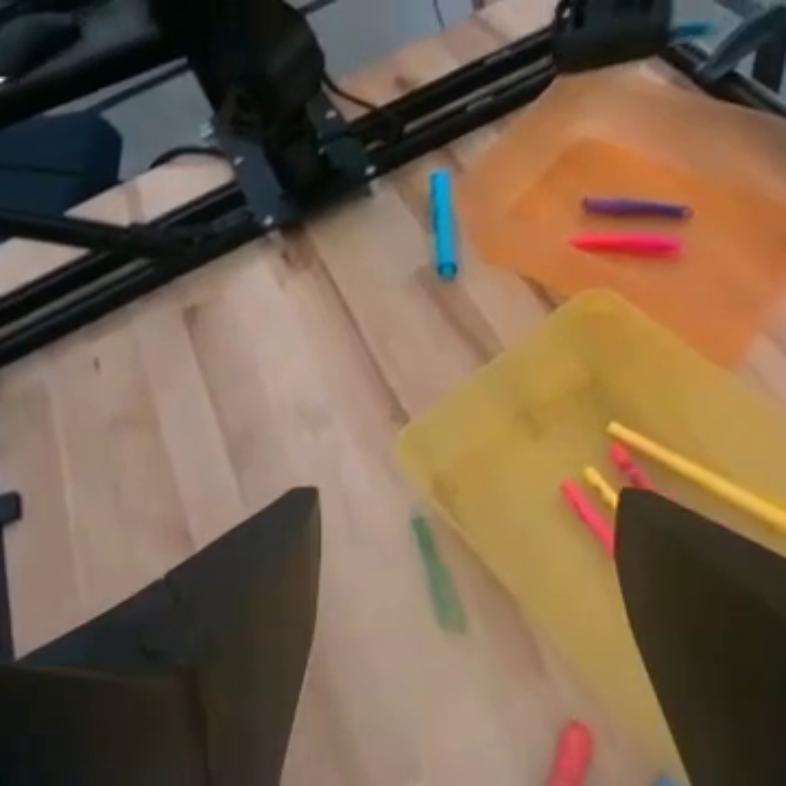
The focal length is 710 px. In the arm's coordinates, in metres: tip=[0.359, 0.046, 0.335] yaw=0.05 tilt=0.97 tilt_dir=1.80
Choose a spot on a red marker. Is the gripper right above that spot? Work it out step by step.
Red marker: at (575, 739)
Where the gripper would land: (585, 770)
Offset right in the image ≈ -0.002 m
Offset up in the image ≈ 0.014 m
Image right, in the arm's axes = (cos(yaw), sin(yaw)) = (cos(0.05), sin(0.05)) = (0.999, 0.050)
Image up, in the arm's axes = (-sin(yaw), cos(yaw)) = (-0.050, 0.999)
Move = offset right * image right + offset up * image up = -0.002 * (0.999, 0.050) + 0.014 * (-0.050, 0.999) = (-0.003, 0.014) m
Target = tip + move = (0.359, 0.046) + (-0.003, 0.014) = (0.356, 0.060) m
Distance to move = sqrt((-0.003)^2 + 0.014^2) = 0.014 m
Lined up (within 0.02 m)? 0.014 < 0.02, so yes
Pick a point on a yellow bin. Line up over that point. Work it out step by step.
Yellow bin: at (507, 437)
Where the gripper would land: (585, 770)
Offset right in the image ≈ -0.025 m
Offset up in the image ≈ 0.216 m
Image right, in the arm's axes = (cos(yaw), sin(yaw)) = (cos(0.05), sin(0.05)) = (0.999, 0.050)
Image up, in the arm's axes = (-sin(yaw), cos(yaw)) = (-0.050, 0.999)
Move = offset right * image right + offset up * image up = -0.025 * (0.999, 0.050) + 0.216 * (-0.050, 0.999) = (-0.036, 0.215) m
Target = tip + move = (0.359, 0.046) + (-0.036, 0.215) = (0.323, 0.261) m
Distance to move = sqrt((-0.036)^2 + 0.215^2) = 0.218 m
Lined up already (within 0.02 m)? 0.218 >= 0.02, so no
